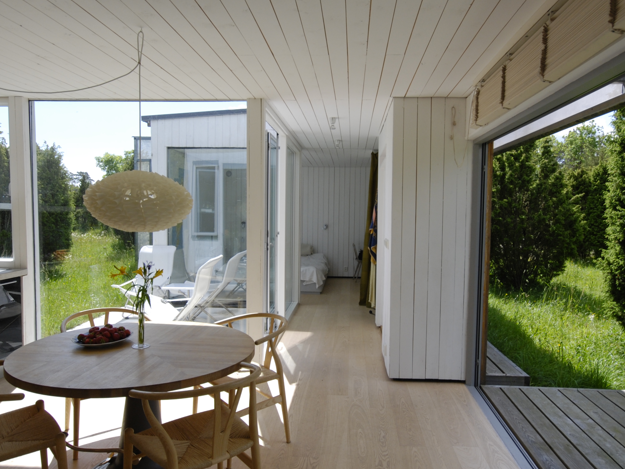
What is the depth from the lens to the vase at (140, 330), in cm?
231.1
